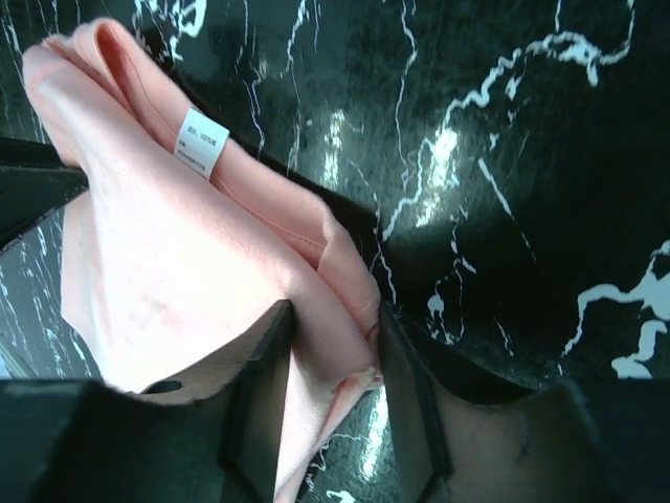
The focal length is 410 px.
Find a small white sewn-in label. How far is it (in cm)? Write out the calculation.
Location: (201, 138)
Endpoints: (189, 166), (210, 119)
Apparent size = sqrt((210 - 189)^2 + (166 - 119)^2) = 51 px
Actual size: about 2.2 cm
Distance from the camera = focal length * actual size / apparent size = 410 * 2.2 / 51 = 17.7 cm
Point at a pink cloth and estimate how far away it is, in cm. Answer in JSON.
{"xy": [175, 257], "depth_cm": 18.5}
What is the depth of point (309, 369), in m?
0.15
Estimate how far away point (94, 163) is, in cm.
20.1
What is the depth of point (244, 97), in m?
0.16
